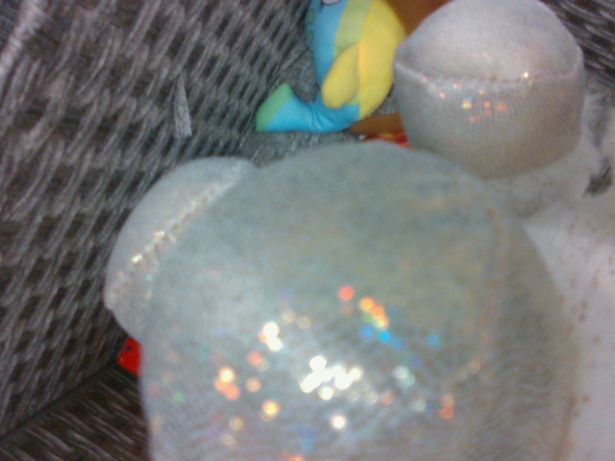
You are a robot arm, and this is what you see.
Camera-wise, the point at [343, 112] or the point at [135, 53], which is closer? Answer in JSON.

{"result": "point at [135, 53]"}

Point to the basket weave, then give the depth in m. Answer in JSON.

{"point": [86, 144], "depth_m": 0.313}

